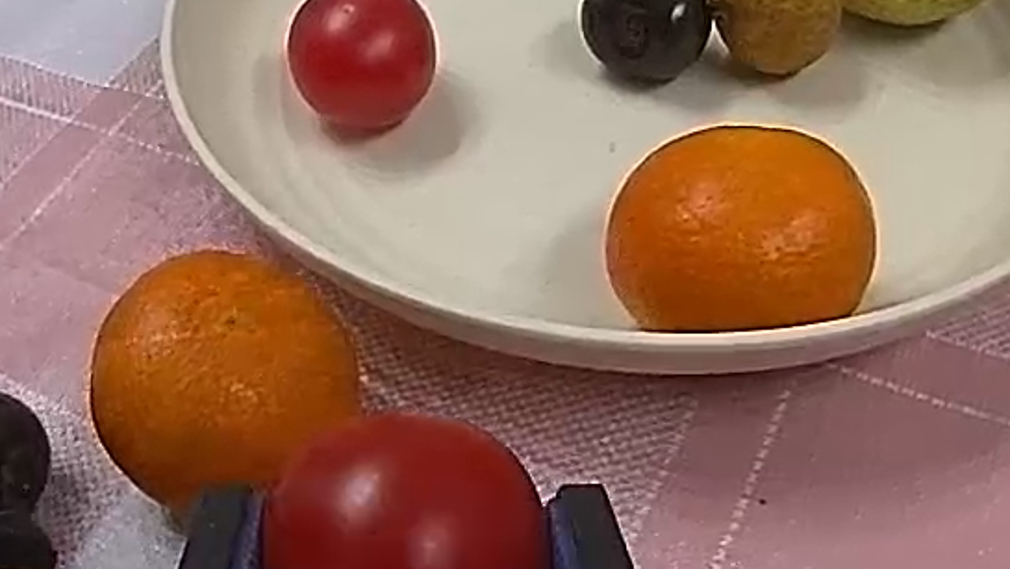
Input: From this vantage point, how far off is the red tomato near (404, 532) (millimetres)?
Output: approximately 106 millimetres
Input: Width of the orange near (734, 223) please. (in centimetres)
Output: approximately 4.0 centimetres
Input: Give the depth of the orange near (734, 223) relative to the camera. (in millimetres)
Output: approximately 156 millimetres
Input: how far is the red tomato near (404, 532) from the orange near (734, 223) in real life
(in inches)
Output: approximately 2.9 inches
